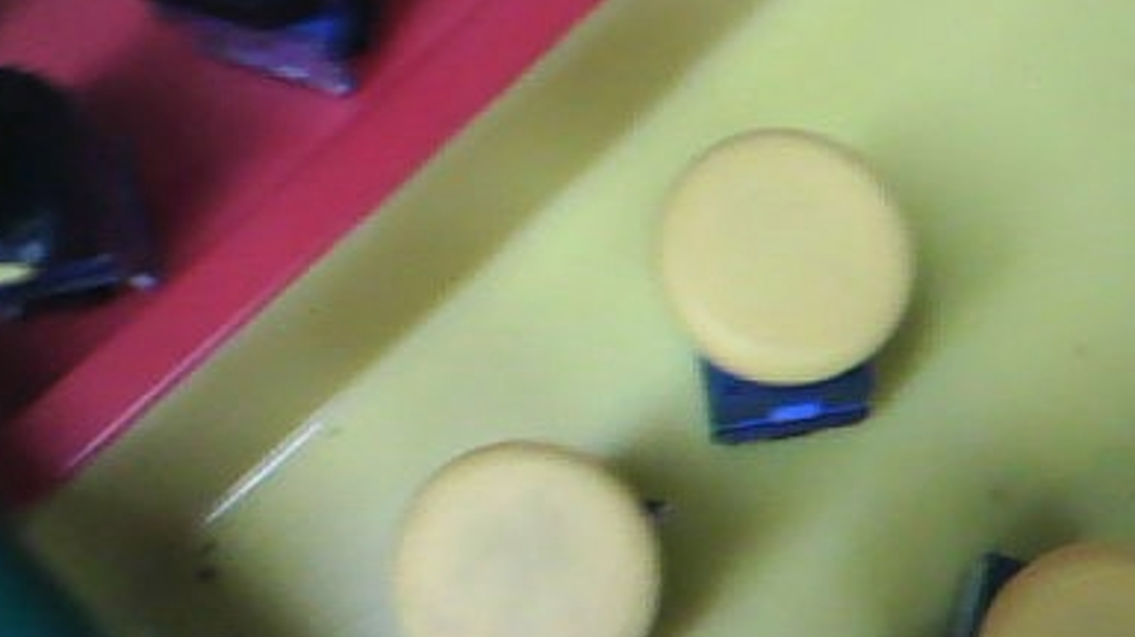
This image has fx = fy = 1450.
the yellow button at (788,252) width across ... 3.7 centimetres.
